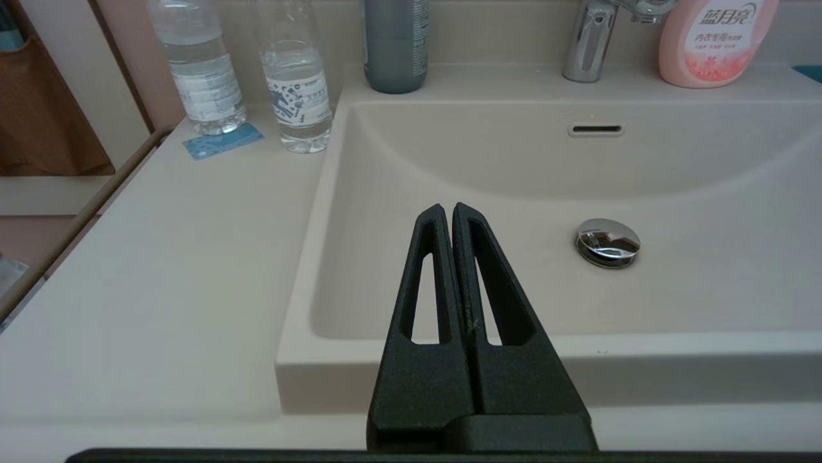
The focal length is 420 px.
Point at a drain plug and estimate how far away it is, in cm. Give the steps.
Position in the image: (607, 240)
Endpoints: (577, 231), (636, 255)
Size in the image = sqrt((636 - 577)**2 + (255 - 231)**2) = 64 px
True size ~ 6.4 cm
Distance from the camera = focal length * true size / size in the image = 420 * 6.4 / 64 = 42.0 cm
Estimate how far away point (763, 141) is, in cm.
48.8
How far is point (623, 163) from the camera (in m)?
0.500
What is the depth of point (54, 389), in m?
0.271
